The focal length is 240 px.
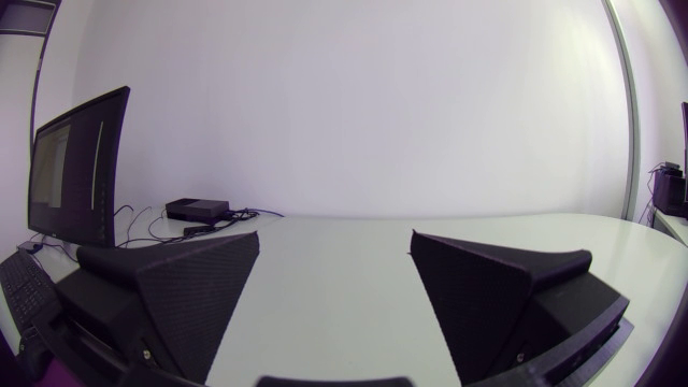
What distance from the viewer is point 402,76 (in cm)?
71.8

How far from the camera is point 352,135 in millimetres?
775

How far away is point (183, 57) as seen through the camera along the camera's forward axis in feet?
2.666

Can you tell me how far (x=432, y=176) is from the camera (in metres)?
0.750

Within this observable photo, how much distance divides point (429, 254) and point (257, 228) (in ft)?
2.306

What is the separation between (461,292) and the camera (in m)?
0.066

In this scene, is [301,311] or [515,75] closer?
[301,311]

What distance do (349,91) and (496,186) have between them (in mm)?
600

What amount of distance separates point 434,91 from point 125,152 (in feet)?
4.843

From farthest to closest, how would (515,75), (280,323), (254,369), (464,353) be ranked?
(515,75)
(280,323)
(254,369)
(464,353)

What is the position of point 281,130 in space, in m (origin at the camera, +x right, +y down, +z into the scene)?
(-0.174, -0.150, 0.808)

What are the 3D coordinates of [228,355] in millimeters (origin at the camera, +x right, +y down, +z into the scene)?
(-134, 231, 229)

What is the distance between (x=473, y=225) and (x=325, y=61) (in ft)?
2.332

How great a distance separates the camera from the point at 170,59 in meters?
0.822

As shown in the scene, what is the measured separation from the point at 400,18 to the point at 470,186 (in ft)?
2.018

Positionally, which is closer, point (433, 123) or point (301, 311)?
point (301, 311)

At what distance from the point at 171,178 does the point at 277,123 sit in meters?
0.570

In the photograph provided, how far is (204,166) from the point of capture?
0.874m

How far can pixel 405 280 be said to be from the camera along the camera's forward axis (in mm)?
417

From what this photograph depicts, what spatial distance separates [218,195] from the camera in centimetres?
88.4

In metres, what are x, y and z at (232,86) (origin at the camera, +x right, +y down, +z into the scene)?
(-0.367, -0.326, 0.807)

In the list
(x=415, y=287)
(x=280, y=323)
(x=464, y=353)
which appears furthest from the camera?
(x=415, y=287)

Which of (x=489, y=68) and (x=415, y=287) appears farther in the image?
(x=489, y=68)
